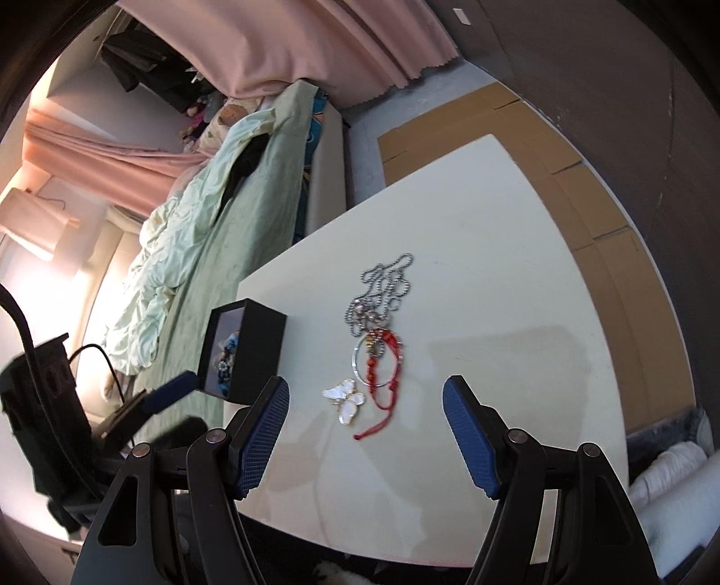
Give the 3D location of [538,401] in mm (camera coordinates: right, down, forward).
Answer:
(109, 57, 141)

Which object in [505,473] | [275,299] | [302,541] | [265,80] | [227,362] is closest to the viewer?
[505,473]

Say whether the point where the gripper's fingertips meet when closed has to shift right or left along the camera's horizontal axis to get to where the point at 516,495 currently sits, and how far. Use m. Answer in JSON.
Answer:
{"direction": "right", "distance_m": 0.037}

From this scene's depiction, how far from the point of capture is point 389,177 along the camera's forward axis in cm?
103.3

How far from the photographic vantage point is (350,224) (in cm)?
31.9

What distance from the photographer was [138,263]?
1195 millimetres

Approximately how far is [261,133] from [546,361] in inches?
37.12

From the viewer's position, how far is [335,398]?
24.3 cm

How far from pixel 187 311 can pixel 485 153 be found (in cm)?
72.1

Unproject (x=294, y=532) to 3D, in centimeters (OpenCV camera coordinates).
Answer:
(-7.1, 22.7, 20.9)

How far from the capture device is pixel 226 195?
0.72 meters

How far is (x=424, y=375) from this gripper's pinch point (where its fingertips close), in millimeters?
85

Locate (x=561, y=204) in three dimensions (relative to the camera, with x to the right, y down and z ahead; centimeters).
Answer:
(53.0, -28.1, 56.6)

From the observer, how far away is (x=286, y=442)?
26.2cm

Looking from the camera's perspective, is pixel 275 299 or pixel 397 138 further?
pixel 397 138

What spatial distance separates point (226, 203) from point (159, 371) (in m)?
0.57

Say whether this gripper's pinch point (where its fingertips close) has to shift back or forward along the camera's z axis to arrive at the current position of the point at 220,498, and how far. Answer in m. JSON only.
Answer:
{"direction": "back", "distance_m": 0.080}

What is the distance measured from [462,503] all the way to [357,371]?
0.14m

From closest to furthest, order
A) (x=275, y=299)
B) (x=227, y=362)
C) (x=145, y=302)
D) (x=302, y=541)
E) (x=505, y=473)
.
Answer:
(x=505, y=473), (x=302, y=541), (x=227, y=362), (x=275, y=299), (x=145, y=302)

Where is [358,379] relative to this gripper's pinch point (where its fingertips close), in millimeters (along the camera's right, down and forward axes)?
(-6, 24, 108)

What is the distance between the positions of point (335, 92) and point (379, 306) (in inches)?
61.66

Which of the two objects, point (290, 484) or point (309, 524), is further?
point (290, 484)

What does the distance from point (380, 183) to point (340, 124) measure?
565mm

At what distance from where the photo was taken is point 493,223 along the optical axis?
202mm

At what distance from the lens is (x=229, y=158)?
69.9cm

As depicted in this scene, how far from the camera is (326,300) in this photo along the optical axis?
30.0 centimetres

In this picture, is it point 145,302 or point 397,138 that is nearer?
point 145,302
